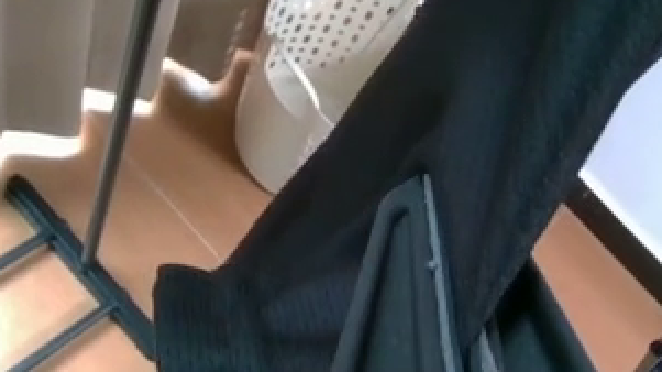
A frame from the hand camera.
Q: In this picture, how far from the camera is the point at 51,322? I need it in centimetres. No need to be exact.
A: 120 centimetres.
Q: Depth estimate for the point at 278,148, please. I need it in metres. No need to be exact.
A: 1.32 metres.
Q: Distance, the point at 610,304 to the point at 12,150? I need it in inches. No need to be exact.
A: 53 inches.
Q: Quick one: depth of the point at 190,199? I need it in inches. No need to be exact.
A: 55 inches.
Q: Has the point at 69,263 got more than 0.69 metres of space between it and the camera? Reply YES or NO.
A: YES.
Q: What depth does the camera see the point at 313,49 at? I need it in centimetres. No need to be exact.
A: 154 centimetres.
